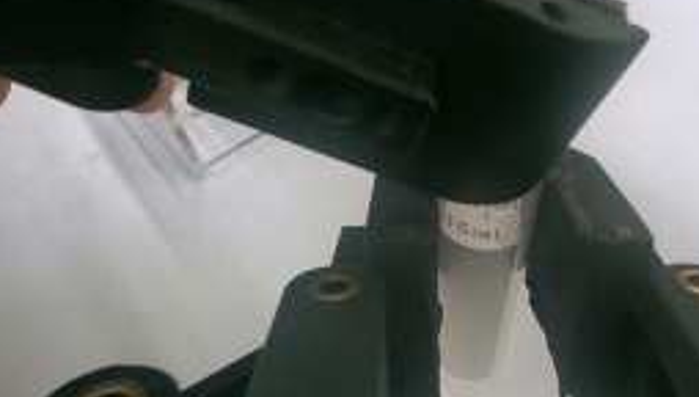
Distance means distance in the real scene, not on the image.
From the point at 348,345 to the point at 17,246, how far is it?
8.88 inches

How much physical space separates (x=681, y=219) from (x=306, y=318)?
19.5 cm

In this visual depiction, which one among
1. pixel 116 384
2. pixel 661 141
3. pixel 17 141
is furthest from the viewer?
pixel 17 141

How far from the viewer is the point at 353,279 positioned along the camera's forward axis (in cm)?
7.6

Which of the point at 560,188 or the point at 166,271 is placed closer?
the point at 560,188

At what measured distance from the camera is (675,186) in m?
0.22

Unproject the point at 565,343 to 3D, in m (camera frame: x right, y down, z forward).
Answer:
(0.030, 0.020, 0.079)

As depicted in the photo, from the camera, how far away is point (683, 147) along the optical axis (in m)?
0.23

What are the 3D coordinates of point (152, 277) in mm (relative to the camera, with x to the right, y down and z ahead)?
(-71, 29, 232)

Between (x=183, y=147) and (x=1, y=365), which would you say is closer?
(x=1, y=365)

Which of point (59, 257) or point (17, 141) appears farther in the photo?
point (17, 141)

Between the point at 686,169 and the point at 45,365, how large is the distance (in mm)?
247

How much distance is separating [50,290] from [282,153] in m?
0.10

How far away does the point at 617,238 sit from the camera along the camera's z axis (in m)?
0.07

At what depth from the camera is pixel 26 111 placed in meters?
0.30

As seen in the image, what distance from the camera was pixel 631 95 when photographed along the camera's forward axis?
0.26 meters

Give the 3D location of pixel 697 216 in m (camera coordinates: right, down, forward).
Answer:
(0.133, 0.007, 0.212)

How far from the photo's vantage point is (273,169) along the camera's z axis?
25.8 cm

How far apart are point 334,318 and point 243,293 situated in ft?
0.52

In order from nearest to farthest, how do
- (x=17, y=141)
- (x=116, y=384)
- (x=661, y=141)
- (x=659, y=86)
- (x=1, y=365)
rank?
(x=116, y=384) → (x=1, y=365) → (x=661, y=141) → (x=659, y=86) → (x=17, y=141)

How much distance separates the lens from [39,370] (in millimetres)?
214

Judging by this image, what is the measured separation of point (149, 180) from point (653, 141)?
213 mm

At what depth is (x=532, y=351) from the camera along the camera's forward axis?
18.9cm
